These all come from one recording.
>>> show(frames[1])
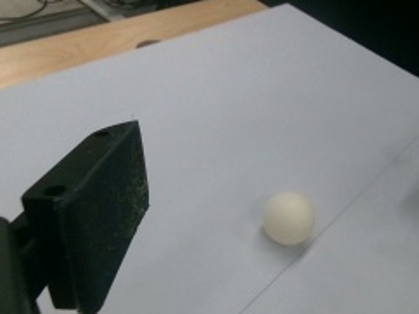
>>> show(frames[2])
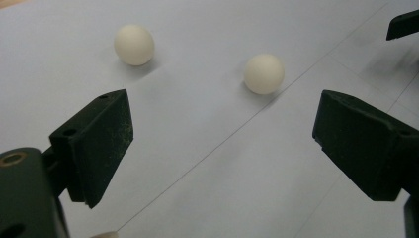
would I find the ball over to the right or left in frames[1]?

right

